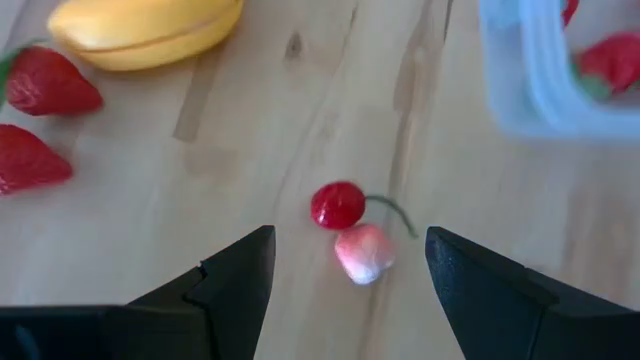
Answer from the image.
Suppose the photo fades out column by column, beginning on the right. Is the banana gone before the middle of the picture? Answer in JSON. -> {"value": "no"}
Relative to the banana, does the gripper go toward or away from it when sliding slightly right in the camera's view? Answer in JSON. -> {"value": "away from"}
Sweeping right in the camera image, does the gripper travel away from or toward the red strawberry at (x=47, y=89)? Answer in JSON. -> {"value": "away from"}
